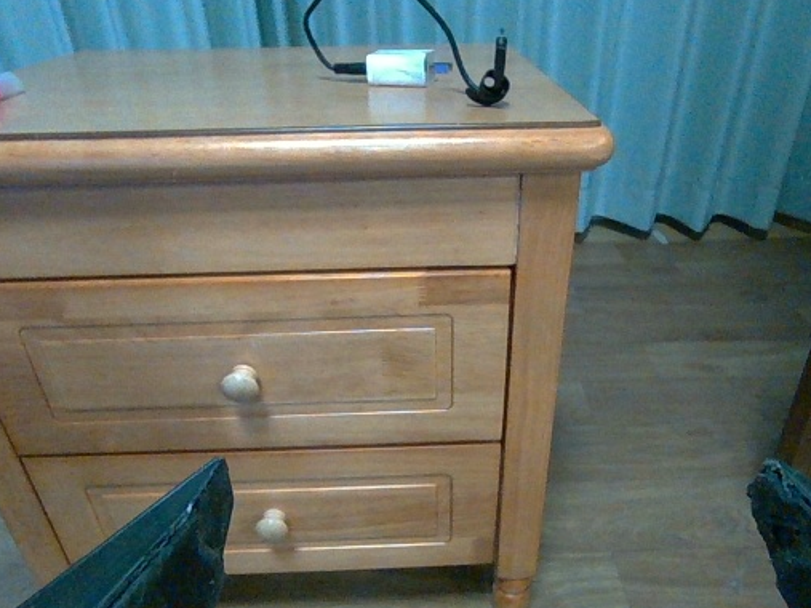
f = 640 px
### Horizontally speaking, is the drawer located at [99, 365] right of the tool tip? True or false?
false

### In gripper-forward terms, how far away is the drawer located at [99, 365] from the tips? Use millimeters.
around 295 mm

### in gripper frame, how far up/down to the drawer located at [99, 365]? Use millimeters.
down by 171 mm

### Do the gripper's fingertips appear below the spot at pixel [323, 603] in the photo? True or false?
false

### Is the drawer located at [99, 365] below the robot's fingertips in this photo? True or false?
false

